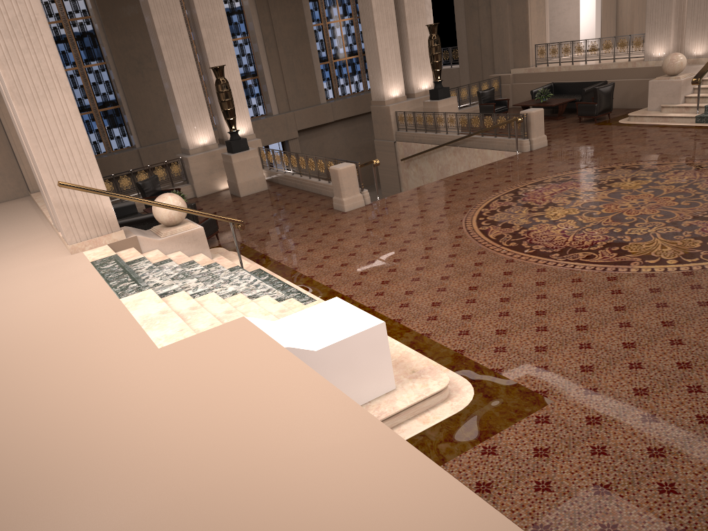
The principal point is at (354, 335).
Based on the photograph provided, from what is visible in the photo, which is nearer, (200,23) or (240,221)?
(240,221)

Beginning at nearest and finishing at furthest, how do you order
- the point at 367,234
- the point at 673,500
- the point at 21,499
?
the point at 21,499 → the point at 673,500 → the point at 367,234

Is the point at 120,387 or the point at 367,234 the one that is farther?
the point at 367,234

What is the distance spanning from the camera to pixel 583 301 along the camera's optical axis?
6.58m

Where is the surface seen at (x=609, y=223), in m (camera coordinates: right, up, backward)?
(3.60, 1.58, -8.59)

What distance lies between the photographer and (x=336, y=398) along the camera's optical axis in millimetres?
3853

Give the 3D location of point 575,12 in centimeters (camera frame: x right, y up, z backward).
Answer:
(826, 1203, -2271)

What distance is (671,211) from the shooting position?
8.62 metres

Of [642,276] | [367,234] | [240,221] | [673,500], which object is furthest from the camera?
[367,234]

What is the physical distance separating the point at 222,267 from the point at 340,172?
12.7ft

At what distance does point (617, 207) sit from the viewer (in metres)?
9.16

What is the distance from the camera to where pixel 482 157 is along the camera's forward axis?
14.5 m

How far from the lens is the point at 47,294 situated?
6.80 metres

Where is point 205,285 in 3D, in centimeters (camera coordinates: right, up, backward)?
(-171, 58, -699)

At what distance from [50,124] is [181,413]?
5.46 m

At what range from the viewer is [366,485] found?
3.08 meters

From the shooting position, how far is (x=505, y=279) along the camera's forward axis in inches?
293

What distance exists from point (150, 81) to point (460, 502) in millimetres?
20665

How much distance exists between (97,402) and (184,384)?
0.63 m

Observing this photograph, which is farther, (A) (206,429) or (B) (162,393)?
(B) (162,393)

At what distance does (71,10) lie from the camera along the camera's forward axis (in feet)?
61.7

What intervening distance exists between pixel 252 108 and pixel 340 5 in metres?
5.26

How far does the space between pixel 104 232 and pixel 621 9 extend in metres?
19.7
